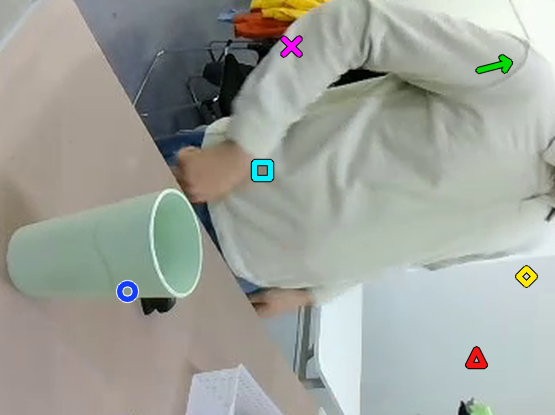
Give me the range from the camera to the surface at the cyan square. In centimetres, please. 97.0cm
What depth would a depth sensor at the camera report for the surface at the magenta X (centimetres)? 85.5cm
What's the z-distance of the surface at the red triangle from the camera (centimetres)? 299.4cm
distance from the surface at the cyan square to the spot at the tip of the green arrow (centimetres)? 44.4cm
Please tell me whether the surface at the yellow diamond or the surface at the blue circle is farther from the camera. the surface at the yellow diamond
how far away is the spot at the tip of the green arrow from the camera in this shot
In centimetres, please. 83.5cm
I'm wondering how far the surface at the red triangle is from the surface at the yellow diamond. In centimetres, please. 69.7cm
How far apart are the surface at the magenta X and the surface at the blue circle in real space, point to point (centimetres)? 53.3cm
